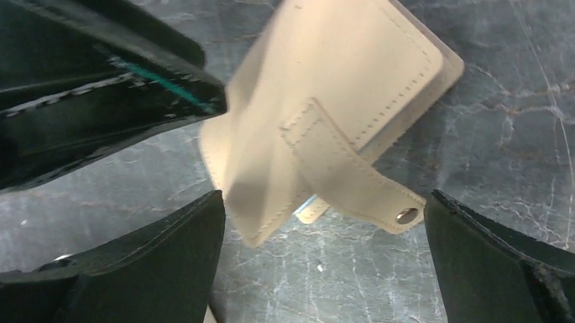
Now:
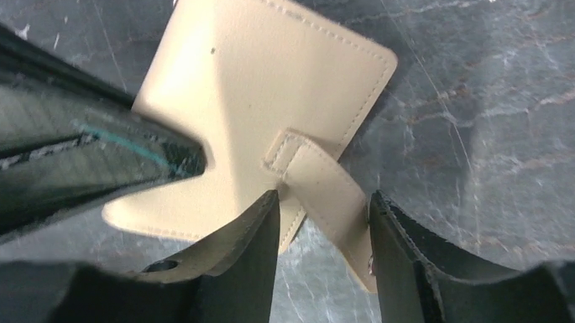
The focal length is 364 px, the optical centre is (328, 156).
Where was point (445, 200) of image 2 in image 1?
[536, 198]
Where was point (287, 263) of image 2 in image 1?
[357, 238]
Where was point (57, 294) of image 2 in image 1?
on the gripper
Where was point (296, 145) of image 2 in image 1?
moved
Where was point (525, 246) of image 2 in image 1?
out of view
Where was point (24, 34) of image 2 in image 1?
out of view
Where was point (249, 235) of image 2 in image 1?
on the gripper
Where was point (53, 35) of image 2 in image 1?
out of view
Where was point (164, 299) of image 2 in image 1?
on the gripper
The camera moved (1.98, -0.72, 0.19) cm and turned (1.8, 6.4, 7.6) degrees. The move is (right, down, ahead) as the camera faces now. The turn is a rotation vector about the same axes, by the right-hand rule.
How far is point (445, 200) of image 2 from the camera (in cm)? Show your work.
Match in image 1: (536, 198)
Lens distortion: small
Corrected for the turn = (536, 198) rotated by (-1.8, -6.4, -7.6) degrees = (490, 183)
Parallax in x = 490 - 445 = 45 px
Pixels from centre = 490 - 328 = 162 px
Depth = (focal length * move right - pixels from centre * move ahead) / parallax = (364 * 1.98 - 162 * 0.19) / 45 = (720.72 - 30.78) / 45 = 689.94 / 45 = 15.3 cm
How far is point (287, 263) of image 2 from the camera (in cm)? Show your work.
Match in image 1: (357, 238)
Lens distortion: small
Corrected for the turn = (357, 238) rotated by (-1.8, -6.4, -7.6) degrees = (328, 248)
Parallax in x = 328 - 287 = 41 px
Pixels from centre = 328 - 328 = 0 px
Depth = (focal length * move right - pixels from centre * move ahead) / parallax = (364 * 1.98 - 0 * 0.19) / 41 = (720.72 - 0) / 41 = 720.72 / 41 = 17.6 cm
